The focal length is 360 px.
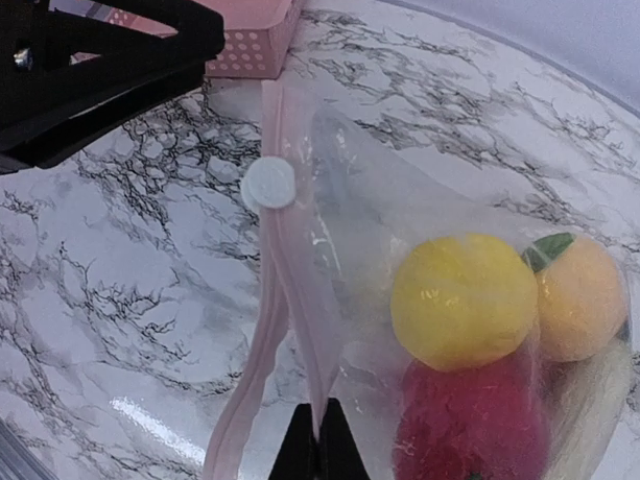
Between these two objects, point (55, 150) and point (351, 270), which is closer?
point (55, 150)

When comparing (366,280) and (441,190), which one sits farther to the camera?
(441,190)

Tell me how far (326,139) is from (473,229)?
16.7 cm

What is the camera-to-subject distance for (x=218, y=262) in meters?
0.313

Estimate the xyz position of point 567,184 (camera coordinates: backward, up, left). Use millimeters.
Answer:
(-327, 59, -271)

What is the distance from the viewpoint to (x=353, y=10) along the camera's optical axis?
1.380ft

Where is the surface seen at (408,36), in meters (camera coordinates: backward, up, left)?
(-0.401, 0.260, -0.116)

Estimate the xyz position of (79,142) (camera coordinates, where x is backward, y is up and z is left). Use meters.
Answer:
(-0.112, 0.037, 0.091)

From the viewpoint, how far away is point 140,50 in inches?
3.31

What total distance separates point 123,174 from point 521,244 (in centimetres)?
41.5

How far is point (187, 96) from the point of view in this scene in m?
0.379

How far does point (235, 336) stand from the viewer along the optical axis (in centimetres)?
29.1

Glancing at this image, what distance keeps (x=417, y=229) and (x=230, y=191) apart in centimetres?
17.8

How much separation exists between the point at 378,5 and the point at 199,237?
1.284 ft

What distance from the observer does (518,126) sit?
35.2cm

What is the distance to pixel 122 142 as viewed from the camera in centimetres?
36.3

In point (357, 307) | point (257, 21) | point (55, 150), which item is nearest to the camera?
point (55, 150)

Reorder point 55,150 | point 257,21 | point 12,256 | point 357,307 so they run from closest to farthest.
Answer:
point 55,150 < point 357,307 < point 12,256 < point 257,21

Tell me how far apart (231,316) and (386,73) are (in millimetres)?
309

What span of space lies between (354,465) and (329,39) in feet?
1.474

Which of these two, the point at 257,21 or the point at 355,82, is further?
the point at 257,21

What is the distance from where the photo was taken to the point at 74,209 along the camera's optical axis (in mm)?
337

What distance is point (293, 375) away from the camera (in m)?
0.279
